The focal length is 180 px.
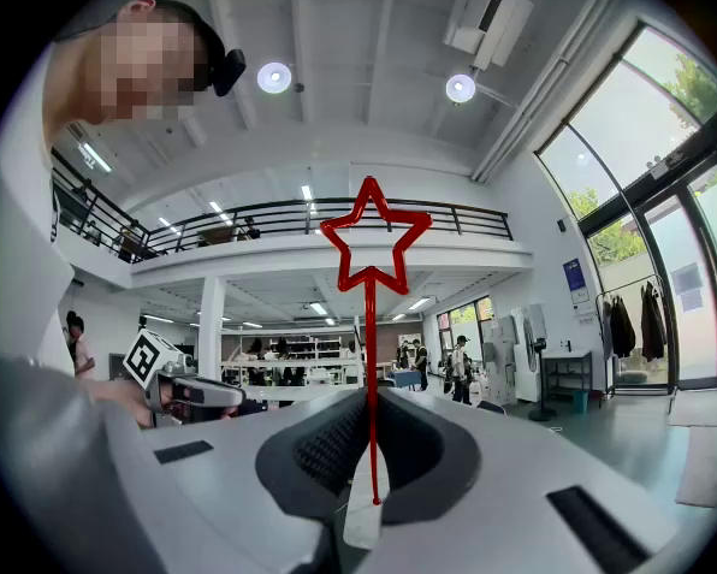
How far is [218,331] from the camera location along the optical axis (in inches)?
95.09

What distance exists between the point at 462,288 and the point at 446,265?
9.710ft

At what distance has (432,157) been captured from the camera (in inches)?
149.27

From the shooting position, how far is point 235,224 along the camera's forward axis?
10.099 feet

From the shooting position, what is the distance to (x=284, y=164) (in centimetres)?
357.7

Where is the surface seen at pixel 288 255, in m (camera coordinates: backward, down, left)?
(-2.611, -0.466, 1.040)

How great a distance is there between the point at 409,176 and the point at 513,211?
255.5 centimetres

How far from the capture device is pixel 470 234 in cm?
321.7

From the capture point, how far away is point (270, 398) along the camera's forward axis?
2.195 metres

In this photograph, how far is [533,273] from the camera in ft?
9.128

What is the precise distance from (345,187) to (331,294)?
3623 mm

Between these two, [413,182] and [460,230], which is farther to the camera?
[413,182]

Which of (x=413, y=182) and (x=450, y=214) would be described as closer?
(x=450, y=214)

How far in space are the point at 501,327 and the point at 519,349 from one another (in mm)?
679

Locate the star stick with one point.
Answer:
[372,347]

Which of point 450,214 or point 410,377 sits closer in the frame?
point 450,214

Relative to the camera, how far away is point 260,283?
377.1 cm

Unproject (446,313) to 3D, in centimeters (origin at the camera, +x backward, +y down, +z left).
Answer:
(-599.6, 92.6, -314.6)
